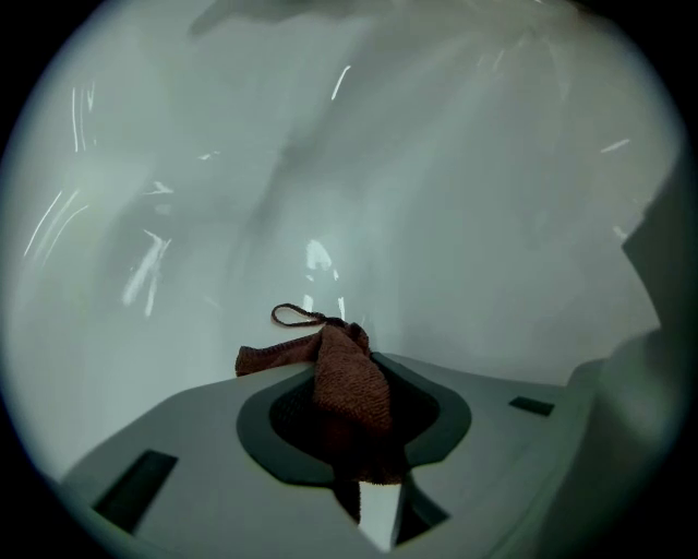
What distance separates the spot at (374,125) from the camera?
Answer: 17.1 cm.
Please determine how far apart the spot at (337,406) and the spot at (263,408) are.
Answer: 3.3 cm.
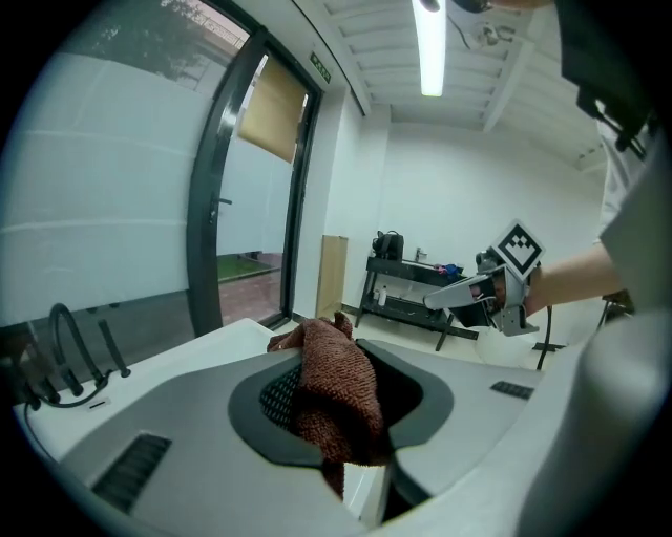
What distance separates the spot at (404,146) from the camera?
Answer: 164.8 cm.
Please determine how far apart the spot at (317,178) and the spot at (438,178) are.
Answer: 143.7 cm.
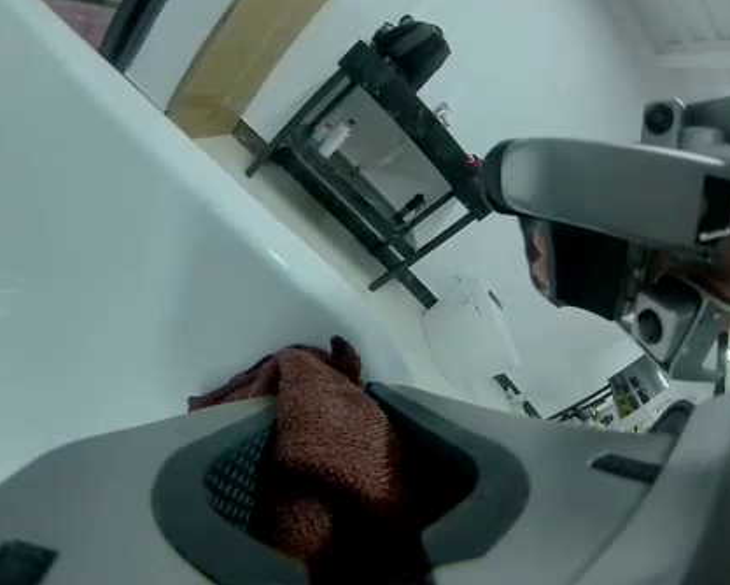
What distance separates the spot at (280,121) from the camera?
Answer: 123.0 cm.
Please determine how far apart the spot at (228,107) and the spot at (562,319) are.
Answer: 295.0 cm.
